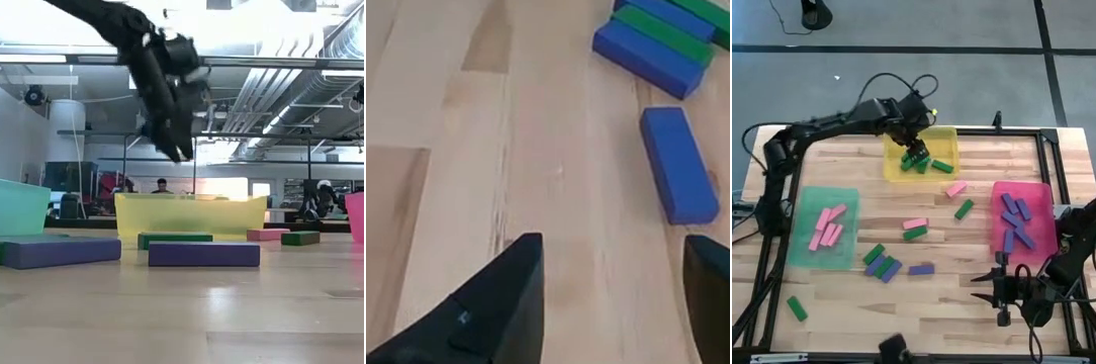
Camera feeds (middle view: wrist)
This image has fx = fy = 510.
[INFO] the blue-purple block seen at 676,163 width, estimated: 2.8 cm
